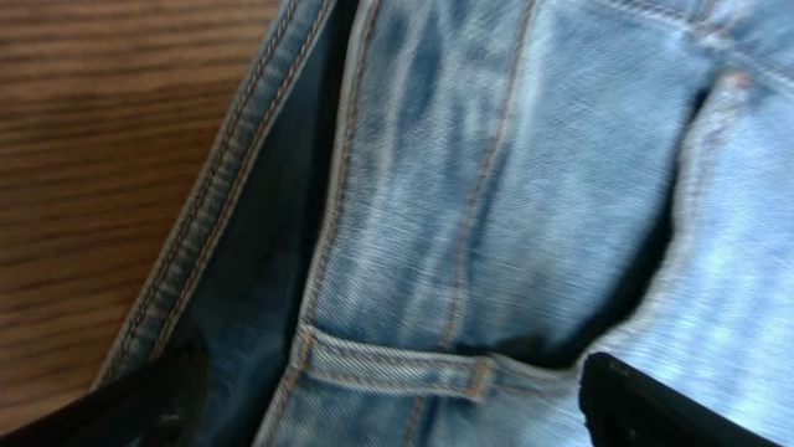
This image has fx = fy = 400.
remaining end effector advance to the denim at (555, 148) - 0.04 m
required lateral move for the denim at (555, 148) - right
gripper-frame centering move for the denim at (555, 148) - right by 0.04 m and up by 0.04 m
